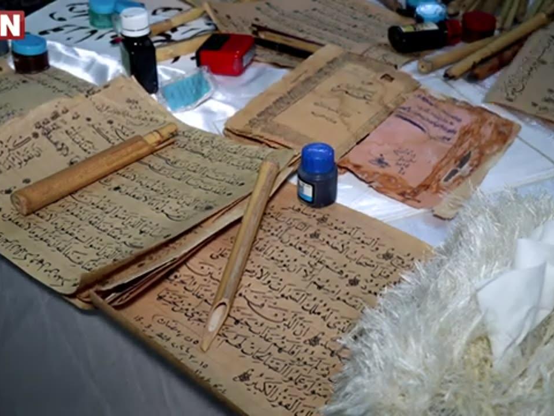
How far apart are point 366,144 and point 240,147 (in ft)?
0.40

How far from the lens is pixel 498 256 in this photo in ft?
1.35

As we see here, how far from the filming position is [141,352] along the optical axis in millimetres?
489

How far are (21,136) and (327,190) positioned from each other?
303 millimetres

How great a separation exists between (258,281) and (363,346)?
5.5 inches

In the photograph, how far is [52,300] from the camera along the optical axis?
53 centimetres

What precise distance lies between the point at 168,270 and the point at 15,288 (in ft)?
0.45

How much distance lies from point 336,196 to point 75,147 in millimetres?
253

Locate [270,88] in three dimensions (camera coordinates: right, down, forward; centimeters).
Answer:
(-1, -13, 76)

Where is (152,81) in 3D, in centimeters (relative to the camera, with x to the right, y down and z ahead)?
(-14, -14, 77)

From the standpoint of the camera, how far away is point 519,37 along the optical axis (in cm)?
85

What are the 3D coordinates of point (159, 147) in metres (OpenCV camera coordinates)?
(-0.11, -0.06, 0.67)

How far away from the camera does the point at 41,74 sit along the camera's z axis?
81 cm

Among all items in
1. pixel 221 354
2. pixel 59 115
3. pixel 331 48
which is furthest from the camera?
pixel 331 48

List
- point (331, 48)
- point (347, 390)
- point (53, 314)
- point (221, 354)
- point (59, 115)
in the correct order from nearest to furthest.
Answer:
point (347, 390) → point (221, 354) → point (53, 314) → point (59, 115) → point (331, 48)

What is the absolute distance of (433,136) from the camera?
2.28 feet

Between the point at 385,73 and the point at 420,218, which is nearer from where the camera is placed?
the point at 420,218

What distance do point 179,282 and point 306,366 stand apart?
13 centimetres

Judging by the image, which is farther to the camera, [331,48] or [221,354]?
[331,48]

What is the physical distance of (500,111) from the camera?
2.44 ft

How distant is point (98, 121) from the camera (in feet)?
2.28

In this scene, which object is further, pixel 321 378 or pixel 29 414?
pixel 29 414

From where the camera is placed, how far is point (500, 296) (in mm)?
374
